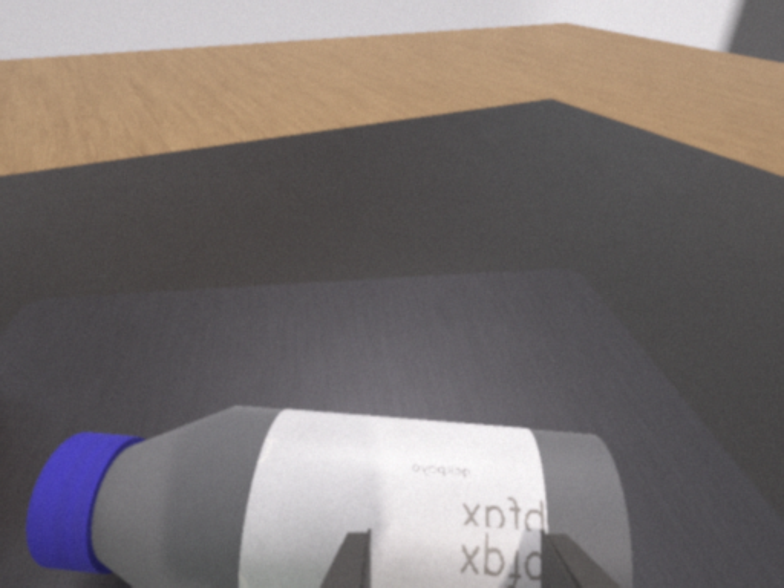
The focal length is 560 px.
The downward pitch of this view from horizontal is 33°.
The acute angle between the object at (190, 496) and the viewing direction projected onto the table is 86°.
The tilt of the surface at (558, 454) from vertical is 79°.
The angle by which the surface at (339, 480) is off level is 15°.
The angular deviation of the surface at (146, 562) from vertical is 22°.
